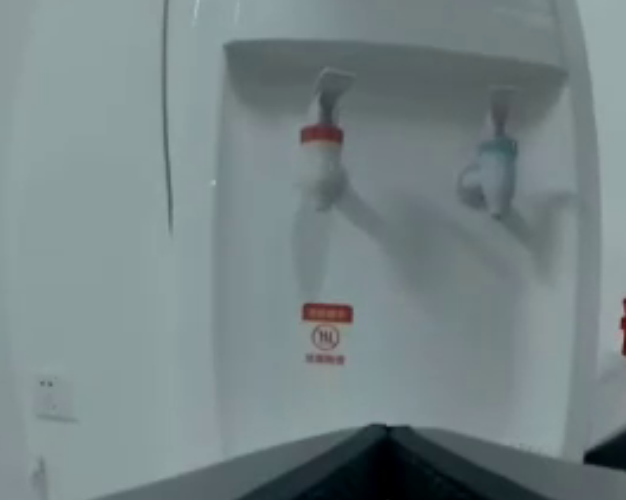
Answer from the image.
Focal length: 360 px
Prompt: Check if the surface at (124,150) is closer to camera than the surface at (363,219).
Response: nope

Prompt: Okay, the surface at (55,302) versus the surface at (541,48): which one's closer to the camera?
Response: The surface at (541,48) is closest.

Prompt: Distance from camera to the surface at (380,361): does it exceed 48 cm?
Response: nope

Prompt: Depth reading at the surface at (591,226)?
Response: It's about 21.1 cm away.

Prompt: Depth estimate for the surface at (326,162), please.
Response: About 19.5 cm.

